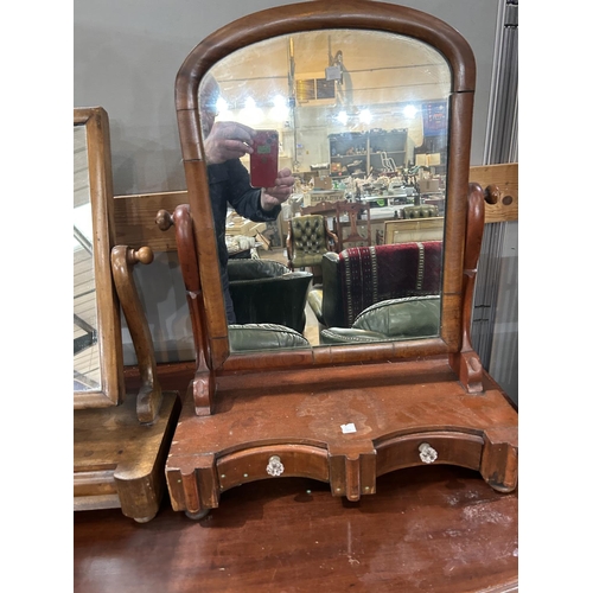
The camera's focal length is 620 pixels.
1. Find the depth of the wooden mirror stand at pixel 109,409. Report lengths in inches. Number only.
44
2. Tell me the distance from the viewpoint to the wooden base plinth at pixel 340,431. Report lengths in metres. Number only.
0.99
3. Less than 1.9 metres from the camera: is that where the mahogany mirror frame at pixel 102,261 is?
yes
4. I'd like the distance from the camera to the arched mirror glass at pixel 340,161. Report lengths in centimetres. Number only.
97
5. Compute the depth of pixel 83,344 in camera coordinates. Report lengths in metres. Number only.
1.06
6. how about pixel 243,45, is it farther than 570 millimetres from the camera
yes
